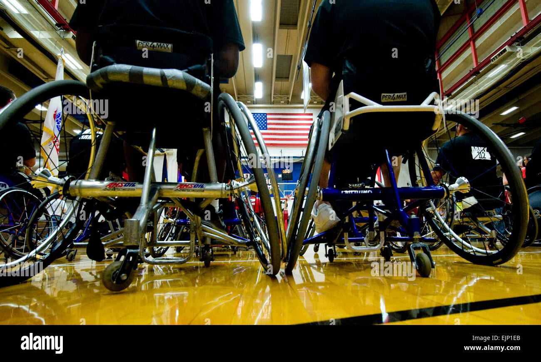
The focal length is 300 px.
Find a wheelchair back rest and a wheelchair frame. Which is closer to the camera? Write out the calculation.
Wheelchair back rest: pixel (152, 80), depth ≈ 66.0 cm
Wheelchair frame: pixel (377, 192), depth ≈ 86.2 cm
Compare the depths: 66.0 < 86.2
Answer: wheelchair back rest
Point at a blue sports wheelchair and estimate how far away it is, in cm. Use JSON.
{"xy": [415, 198], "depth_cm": 85.9}
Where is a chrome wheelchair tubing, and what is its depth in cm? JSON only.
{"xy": [161, 187], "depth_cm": 73.3}
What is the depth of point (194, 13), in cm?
77.8
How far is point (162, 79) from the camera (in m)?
0.662
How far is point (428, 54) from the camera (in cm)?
83.2
